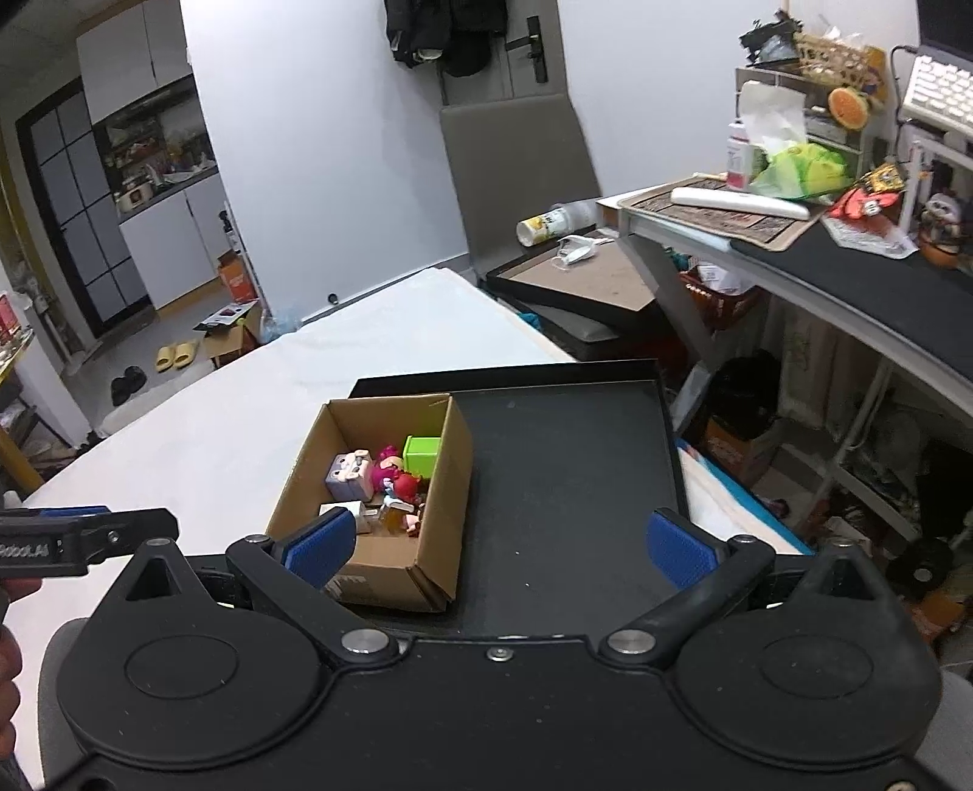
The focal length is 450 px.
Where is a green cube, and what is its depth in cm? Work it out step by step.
Location: (420, 449)
Endpoints: (415, 475), (424, 436)
Apparent span = √((424 − 415)² + (475 − 436)²) = 40 px
Actual span ≈ 4.3 cm
Distance from the camera = focal length × actual span / apparent span = 450 × 4.3 / 40 = 48.4 cm
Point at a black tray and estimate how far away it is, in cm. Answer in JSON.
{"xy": [576, 460], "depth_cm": 50.7}
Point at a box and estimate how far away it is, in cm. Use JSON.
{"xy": [400, 572], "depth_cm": 32.8}
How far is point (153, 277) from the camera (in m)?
2.179
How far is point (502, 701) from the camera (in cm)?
4.6
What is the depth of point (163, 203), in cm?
199.4
